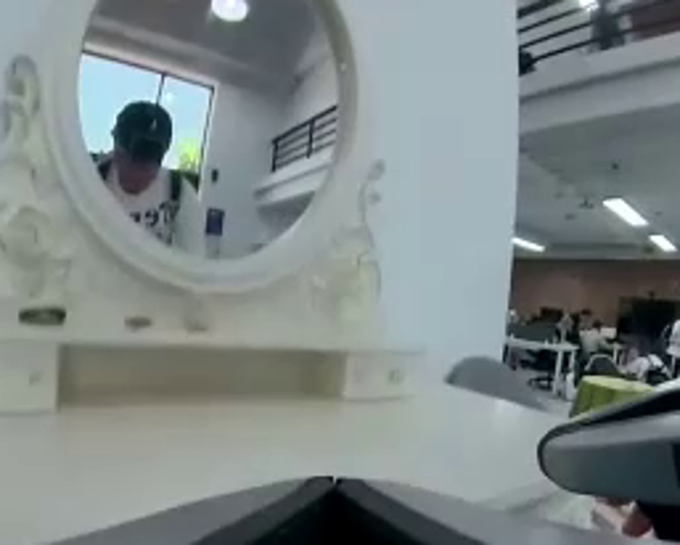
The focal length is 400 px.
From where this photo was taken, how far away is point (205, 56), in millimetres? 589 millimeters.
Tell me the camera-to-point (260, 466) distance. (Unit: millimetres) 336 millimeters.
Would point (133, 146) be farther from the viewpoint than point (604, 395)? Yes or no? No.
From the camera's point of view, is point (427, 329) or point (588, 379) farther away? Point (588, 379).
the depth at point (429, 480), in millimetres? 339 millimeters.
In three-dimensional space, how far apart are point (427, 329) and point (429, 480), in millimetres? 580 millimeters.
